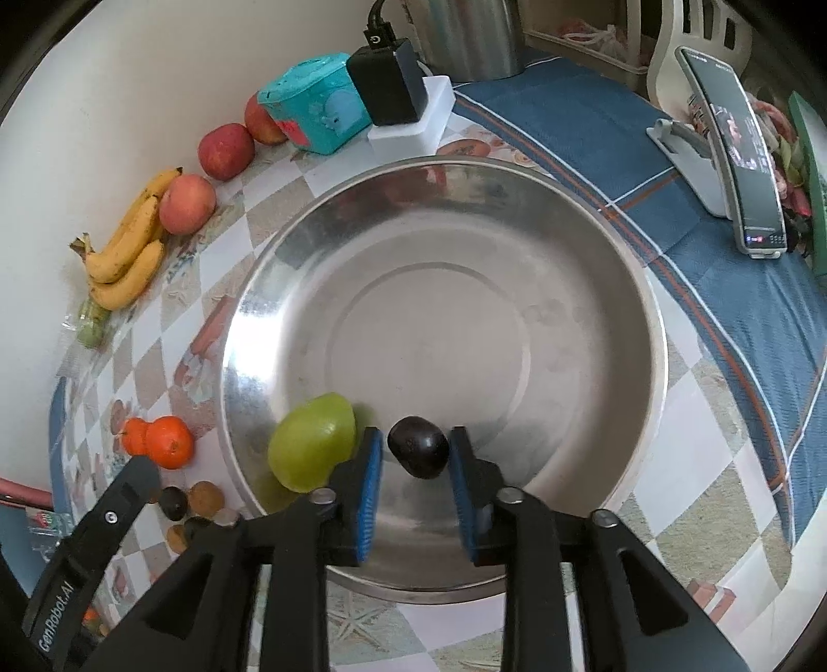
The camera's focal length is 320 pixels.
Is the blue cloth farther from the camera than the green fruit, or is it the other way around?
blue cloth
Give me the depth of the dark plum. Measure in centimeters. Number only.
11.4
How wide must the gripper open to fit around the dark plum in centimeters? Number only.
2.6
Compute the norm of the vector from the dark plum seen at (417, 447) to the blue cloth seen at (595, 135). Measure in centimeters. Number only.
27.3
